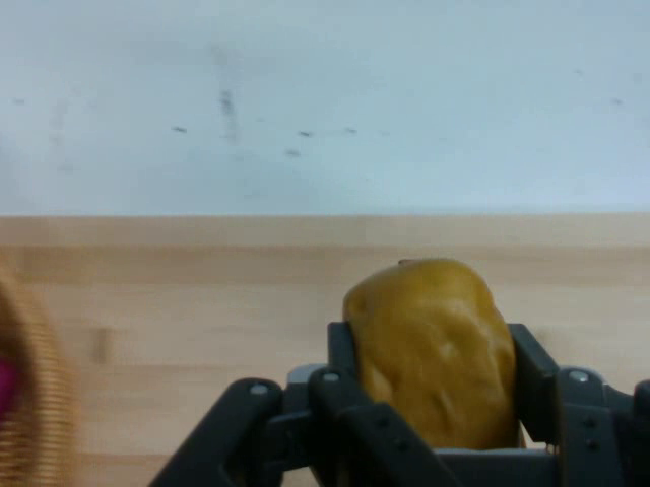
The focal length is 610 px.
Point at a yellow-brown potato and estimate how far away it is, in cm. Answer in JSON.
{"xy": [436, 350], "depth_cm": 15.3}
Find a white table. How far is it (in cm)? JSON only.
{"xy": [325, 101], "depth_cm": 41.3}
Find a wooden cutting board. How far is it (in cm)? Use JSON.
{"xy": [204, 305], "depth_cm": 37.0}
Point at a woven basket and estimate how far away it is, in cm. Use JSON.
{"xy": [36, 386], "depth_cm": 27.7}
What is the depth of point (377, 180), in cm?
39.4
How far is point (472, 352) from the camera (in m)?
0.15
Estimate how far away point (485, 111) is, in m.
0.40
